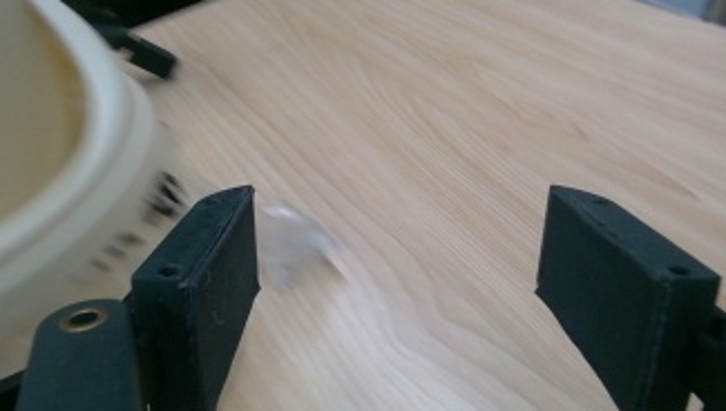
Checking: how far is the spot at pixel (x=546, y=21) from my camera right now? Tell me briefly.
The spot at pixel (x=546, y=21) sits 16.6 in from the camera.

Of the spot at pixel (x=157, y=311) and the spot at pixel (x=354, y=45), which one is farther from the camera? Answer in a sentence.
Given the spot at pixel (x=354, y=45) and the spot at pixel (x=157, y=311), the farther one from the lens is the spot at pixel (x=354, y=45).

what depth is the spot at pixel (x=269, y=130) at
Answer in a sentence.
Seen from the camera, the spot at pixel (x=269, y=130) lies at a depth of 14.3 in.

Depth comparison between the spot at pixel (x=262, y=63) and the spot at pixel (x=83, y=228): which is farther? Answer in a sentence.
Checking the spot at pixel (x=262, y=63) against the spot at pixel (x=83, y=228), the farther from the camera turns out to be the spot at pixel (x=262, y=63).

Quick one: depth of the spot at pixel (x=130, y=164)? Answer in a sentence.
The camera is separated from the spot at pixel (x=130, y=164) by 5.7 in.

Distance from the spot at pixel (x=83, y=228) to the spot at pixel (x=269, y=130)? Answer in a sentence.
Measured point to point, the spot at pixel (x=269, y=130) and the spot at pixel (x=83, y=228) are 9.5 in apart.

